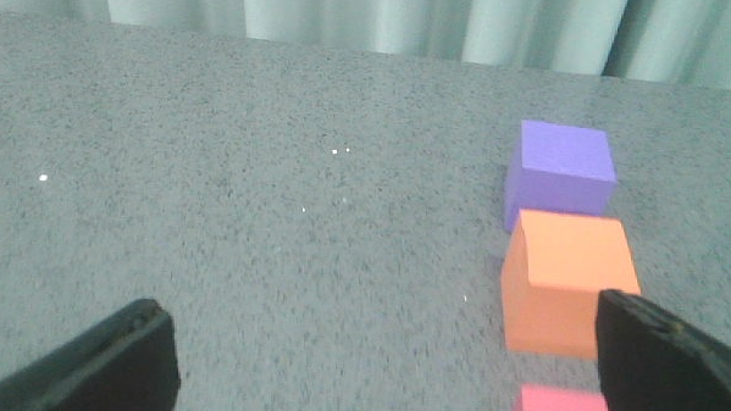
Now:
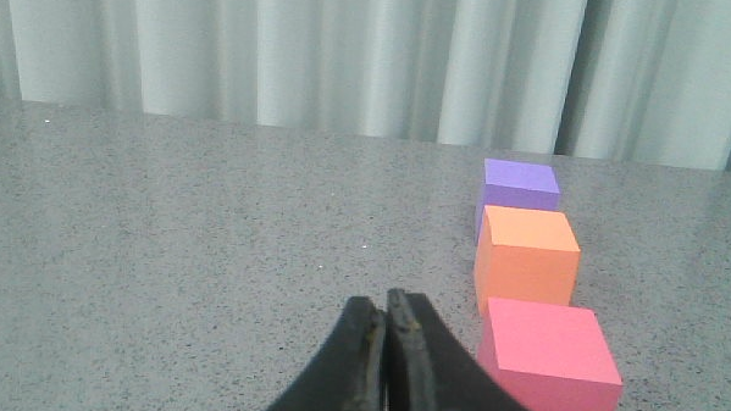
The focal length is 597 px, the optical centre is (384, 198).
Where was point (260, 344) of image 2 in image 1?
[241, 402]
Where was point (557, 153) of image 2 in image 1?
[607, 72]
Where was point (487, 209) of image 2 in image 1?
[523, 215]
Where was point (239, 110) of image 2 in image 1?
[225, 18]
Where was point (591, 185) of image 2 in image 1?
[646, 127]
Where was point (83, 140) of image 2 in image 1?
[39, 72]
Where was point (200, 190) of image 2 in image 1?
[177, 150]
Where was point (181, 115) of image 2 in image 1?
[156, 26]
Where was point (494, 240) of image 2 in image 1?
[531, 277]
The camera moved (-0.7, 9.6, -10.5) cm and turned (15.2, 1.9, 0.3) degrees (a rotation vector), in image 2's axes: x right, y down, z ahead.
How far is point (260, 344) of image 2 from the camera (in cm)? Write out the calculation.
Match in image 1: (241, 402)
Lens distortion: small
Without the rotation = (241, 402) rotated by (-15.2, -1.9, -0.3) degrees = (199, 606)
Parallax in y = 606 - 344 = 262 px
Pixels from centre = 606 - 198 = 408 px
Depth = (focal length * move down - pixels from centre * move ahead) / parallax = (597 * 9.6 - 408 * (-10.5)) / 262 = (5731.2 - (-4284)) / 262 = 10015.2 / 262 = 38.2 cm
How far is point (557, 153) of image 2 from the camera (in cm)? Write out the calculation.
Match in image 1: (607, 72)
Lens distortion: small
Without the rotation = (607, 72) rotated by (-15.2, -1.9, -0.3) degrees = (580, 232)
Parallax in y = 232 - 153 = 79 px
Pixels from centre = 232 - 198 = 34 px
Depth = (focal length * move down - pixels from centre * move ahead) / parallax = (597 * 9.6 - 34 * (-10.5)) / 79 = (5731.2 - (-357)) / 79 = 6088.2 / 79 = 77.1 cm
